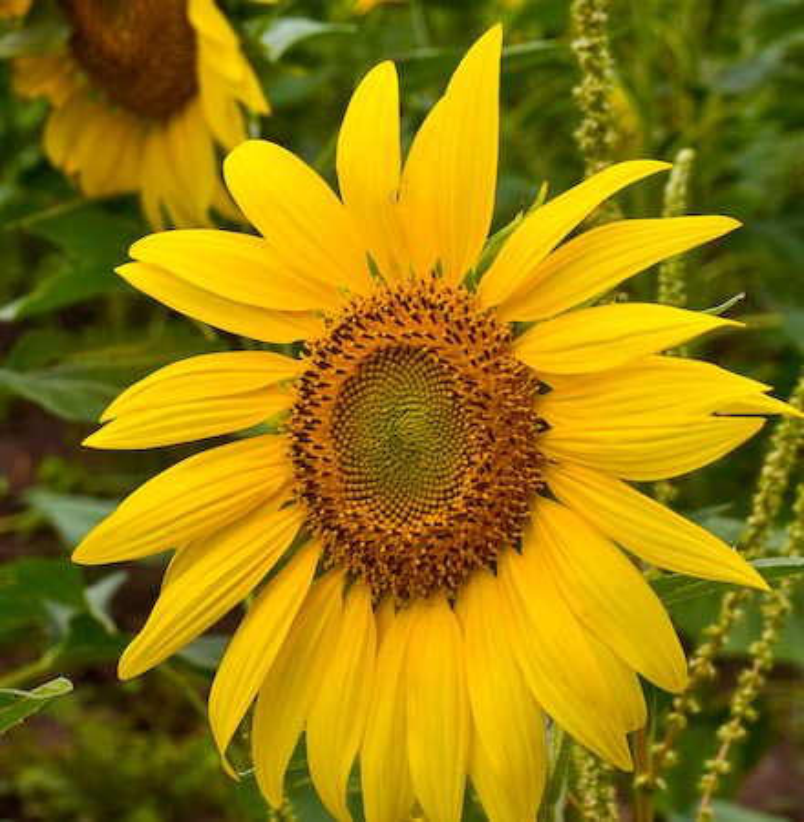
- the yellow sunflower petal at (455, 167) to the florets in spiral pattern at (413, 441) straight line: 3.4 inches.
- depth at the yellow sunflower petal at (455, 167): 23.4 inches.
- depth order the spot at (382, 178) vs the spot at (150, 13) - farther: The spot at (150, 13).
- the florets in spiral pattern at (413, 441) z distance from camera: 24.4 inches.
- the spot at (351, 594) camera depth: 24.4 inches.
